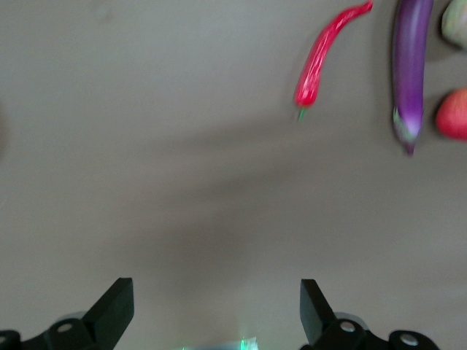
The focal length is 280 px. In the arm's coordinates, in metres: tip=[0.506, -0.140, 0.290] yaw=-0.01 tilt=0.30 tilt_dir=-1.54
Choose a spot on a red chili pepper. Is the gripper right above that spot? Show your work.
Red chili pepper: pixel (309, 82)
Going straight down, the gripper lands at: (225, 145)
Error right in the picture ≈ 0.118 m
Error up in the picture ≈ 0.094 m
Picture right, in the arm's axes = (cos(yaw), sin(yaw)) = (cos(-0.01), sin(-0.01)) = (1.000, -0.010)
Picture up, in the arm's axes = (-sin(yaw), cos(yaw)) = (0.010, 1.000)
Move = error right * picture right + error up * picture up = 0.118 * (1.000, -0.010) + 0.094 * (0.010, 1.000) = (0.119, 0.093) m
New position = tip + move = (0.506, -0.140) + (0.119, 0.093) = (0.625, -0.047) m
Length of the move = sqrt(0.119^2 + 0.093^2) = 0.151 m
Lined up (within 0.02 m)? 0.151 >= 0.02, so no
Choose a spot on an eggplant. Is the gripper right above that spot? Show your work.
Eggplant: pixel (414, 12)
Going straight down, the gripper lands at: (225, 145)
Error right in the picture ≈ 0.241 m
Error up in the picture ≈ 0.174 m
Picture right, in the arm's axes = (cos(yaw), sin(yaw)) = (cos(-0.01), sin(-0.01)) = (1.000, -0.010)
Picture up, in the arm's axes = (-sin(yaw), cos(yaw)) = (0.010, 1.000)
Move = error right * picture right + error up * picture up = 0.241 * (1.000, -0.010) + 0.174 * (0.010, 1.000) = (0.243, 0.172) m
New position = tip + move = (0.506, -0.140) + (0.243, 0.172) = (0.749, 0.032) m
Length of the move = sqrt(0.243^2 + 0.172^2) = 0.298 m
Lined up (within 0.02 m)? 0.298 >= 0.02, so no
